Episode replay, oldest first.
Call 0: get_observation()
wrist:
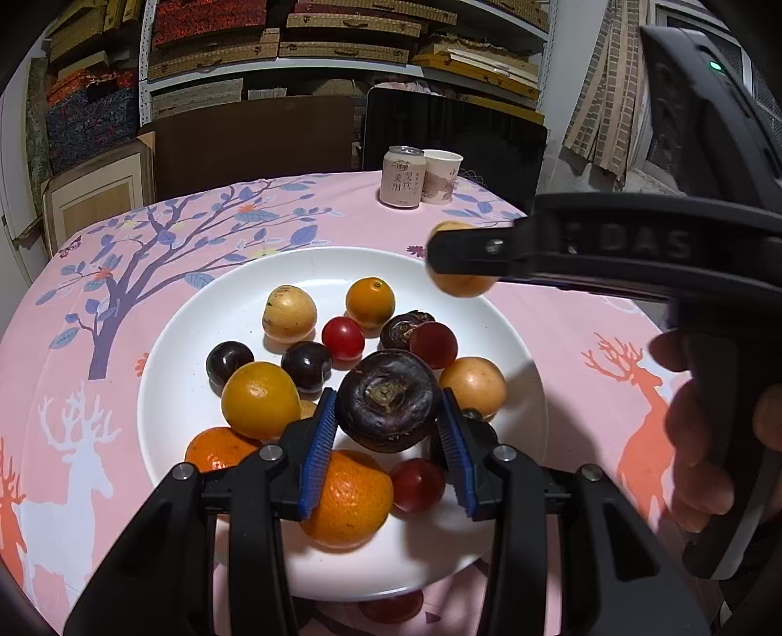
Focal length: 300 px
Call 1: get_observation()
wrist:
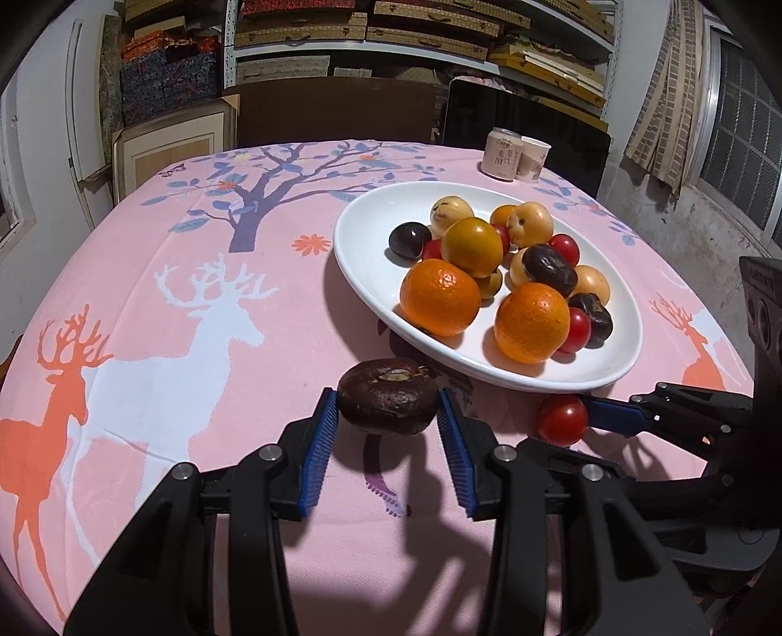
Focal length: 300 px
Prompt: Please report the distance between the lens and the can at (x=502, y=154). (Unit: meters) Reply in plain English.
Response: I'd estimate 0.427 metres.

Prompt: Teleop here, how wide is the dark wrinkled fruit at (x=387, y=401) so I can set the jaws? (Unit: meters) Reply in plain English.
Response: 0.040 metres or so.

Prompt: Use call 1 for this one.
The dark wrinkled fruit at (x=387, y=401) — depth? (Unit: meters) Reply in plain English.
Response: About 0.108 metres.

